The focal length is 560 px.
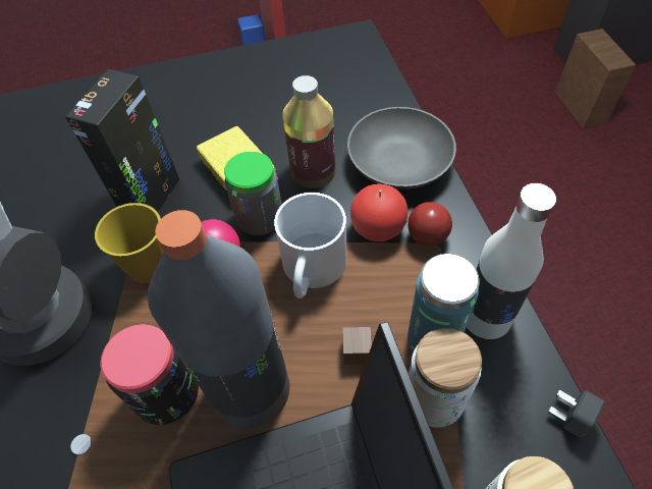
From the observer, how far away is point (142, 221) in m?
0.71

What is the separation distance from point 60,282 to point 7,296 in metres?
0.12

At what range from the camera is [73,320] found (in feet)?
2.17

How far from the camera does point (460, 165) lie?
6.188 feet

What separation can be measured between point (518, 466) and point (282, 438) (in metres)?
0.25

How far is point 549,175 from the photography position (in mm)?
1845

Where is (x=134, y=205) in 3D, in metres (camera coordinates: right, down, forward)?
(-0.229, -0.047, 0.688)

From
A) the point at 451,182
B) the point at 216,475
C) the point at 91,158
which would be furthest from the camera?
the point at 451,182

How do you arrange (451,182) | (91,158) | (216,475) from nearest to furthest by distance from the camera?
(216,475) → (91,158) → (451,182)

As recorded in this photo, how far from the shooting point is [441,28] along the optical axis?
2.31m

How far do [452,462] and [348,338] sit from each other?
169mm

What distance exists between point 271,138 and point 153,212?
0.805 feet

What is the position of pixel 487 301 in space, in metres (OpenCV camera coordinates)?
(0.172, 0.060, 0.592)

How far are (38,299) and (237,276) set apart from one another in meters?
0.30

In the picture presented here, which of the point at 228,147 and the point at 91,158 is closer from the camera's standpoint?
the point at 91,158

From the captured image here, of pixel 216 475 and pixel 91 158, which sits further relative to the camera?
pixel 91 158

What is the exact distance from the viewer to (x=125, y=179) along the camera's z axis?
2.277ft

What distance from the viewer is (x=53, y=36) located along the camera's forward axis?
2.37m

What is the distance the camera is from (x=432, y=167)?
799 millimetres

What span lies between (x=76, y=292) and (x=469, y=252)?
0.48 meters

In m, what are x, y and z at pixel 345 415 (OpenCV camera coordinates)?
(0.022, 0.183, 0.603)

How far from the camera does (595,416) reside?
559 mm
